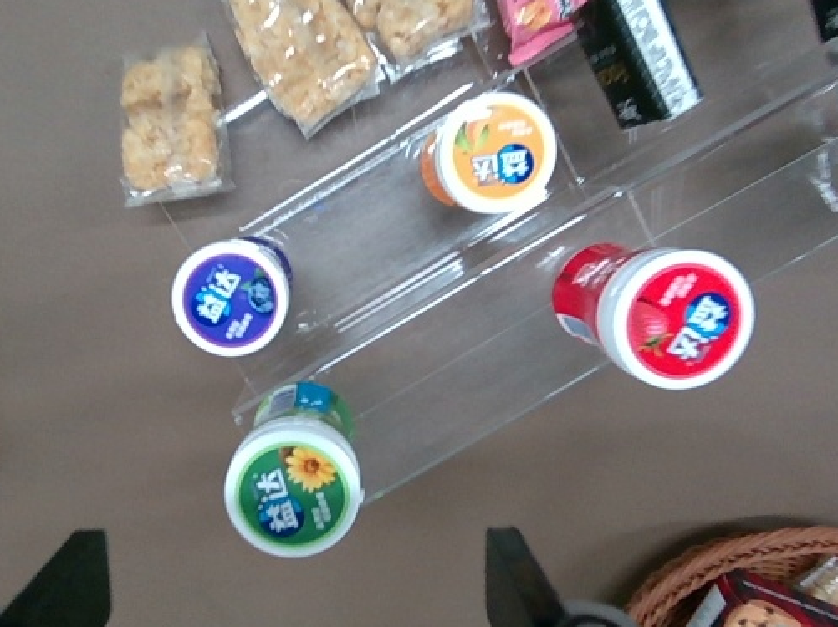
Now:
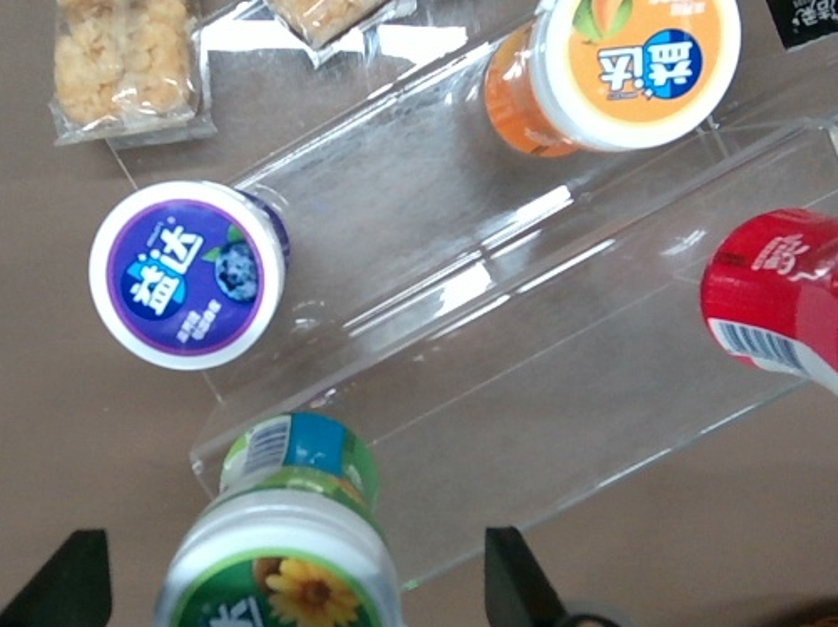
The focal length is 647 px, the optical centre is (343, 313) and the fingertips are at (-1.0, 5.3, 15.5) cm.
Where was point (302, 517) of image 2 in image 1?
[303, 427]
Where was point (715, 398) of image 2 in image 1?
[568, 364]
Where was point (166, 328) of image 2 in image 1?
[219, 331]
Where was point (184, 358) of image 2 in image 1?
[230, 349]
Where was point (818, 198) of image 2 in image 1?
[624, 235]
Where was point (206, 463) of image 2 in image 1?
[244, 417]
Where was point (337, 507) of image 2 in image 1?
[323, 424]
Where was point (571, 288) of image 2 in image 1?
[471, 297]
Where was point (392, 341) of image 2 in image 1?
[360, 335]
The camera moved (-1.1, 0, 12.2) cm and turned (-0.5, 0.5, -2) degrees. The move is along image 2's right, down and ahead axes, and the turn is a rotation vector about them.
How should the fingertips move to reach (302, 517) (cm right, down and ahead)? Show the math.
In image 1: (303, 427)
Lens distortion: small
Corrected for the turn = (303, 427) rotated by (0.5, -0.5, 2) degrees = (294, 420)
Parallax in y = 420 - 517 = -97 px
Pixels from centre = 420 - 313 = 107 px
Depth = (focal length * move down - pixels from centre * move ahead) / parallax = (647 * 0 - 107 * 12.2) / (-97) = (0 - 1305.4) / (-97) = -1305.4 / (-97) = 13.5 cm
Right of the camera = (x - centre x) * depth / focal length = (302 - 343) * 13.5 / 647 = -0.9 cm
Down from the camera = (y - centre y) * depth / focal length = (517 - 313) * 13.5 / 647 = 4.3 cm
Offset = (right, down, depth) - fingertips = (-0.9, 4.3, 13.5) - (-1.0, 5.3, 15.5) = (0.1, -1.0, -2.0) cm
Would closing now pinch that exact spot? maybe
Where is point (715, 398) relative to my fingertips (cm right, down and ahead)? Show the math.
In image 1: (568, 364)
Lens distortion: small
Corrected for the turn = (568, 364) rotated by (0.5, -0.5, 2) degrees = (560, 366)
Parallax in x = 560 - 715 = -155 px
Pixels from centre = 560 - 343 = 217 px
Depth = (focal length * move right - pixels from centre * move ahead) / parallax = (647 * (-1.1) - 217 * 12.2) / (-155) = (-711.7 - 2647.4) / (-155) = -3359.1 / (-155) = 21.7 cm
Right of the camera = (x - centre x) * depth / focal length = (715 - 343) * 21.7 / 647 = 12.5 cm
Down from the camera = (y - centre y) * depth / focal length = (398 - 313) * 21.7 / 647 = 2.9 cm
Offset = (right, down, depth) - fingertips = (12.5, 2.9, 21.7) - (-1.0, 5.3, 15.5) = (13.5, -2.4, 6.2) cm
Would closing now pinch that exact spot? no
